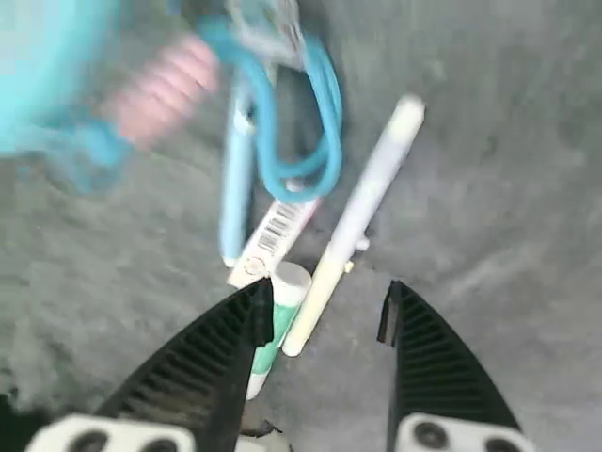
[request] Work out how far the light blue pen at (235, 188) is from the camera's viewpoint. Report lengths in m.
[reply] 0.183 m
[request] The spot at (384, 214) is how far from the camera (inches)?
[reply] 7.5 in
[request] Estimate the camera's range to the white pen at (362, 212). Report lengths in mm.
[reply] 184 mm
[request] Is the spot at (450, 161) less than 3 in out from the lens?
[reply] no
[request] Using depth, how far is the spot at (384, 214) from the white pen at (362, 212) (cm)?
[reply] 1.2 cm
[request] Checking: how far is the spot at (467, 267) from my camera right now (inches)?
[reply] 7.9 in
